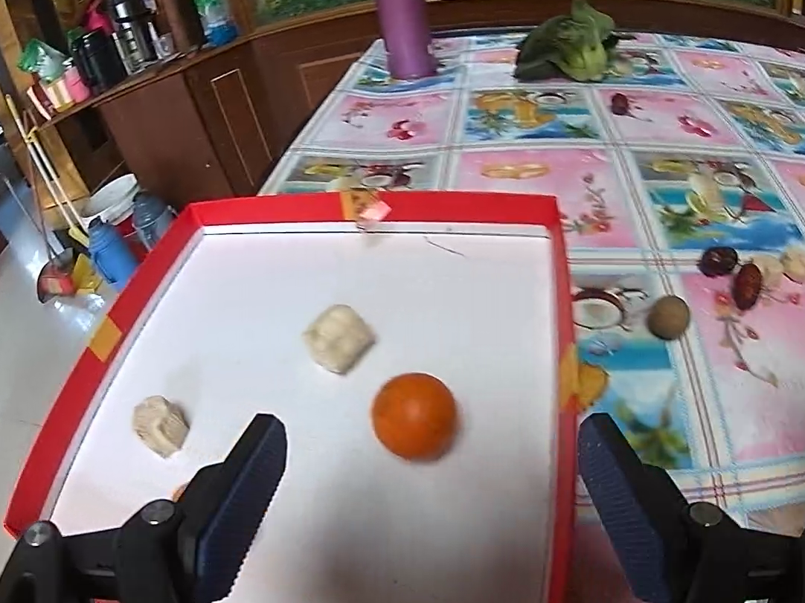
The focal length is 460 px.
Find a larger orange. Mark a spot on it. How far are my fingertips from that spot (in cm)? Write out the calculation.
Where the fingertips would meet: at (428, 421), depth ≈ 13.1 cm
Larger orange: at (411, 407), depth ≈ 16.5 cm
Ahead = object depth − fingertip depth = 16.5 − 13.1 = 3.4 cm
Right of the fingertips ≈ -0.6 cm
Down from the fingertips ≈ 0.4 cm
Total distance = √(ahead² + right² + down²) = √(3.4² + (-0.6)² + 0.4²) = 3.5 cm
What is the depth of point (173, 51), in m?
1.24
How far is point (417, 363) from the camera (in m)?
0.22
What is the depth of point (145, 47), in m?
1.26
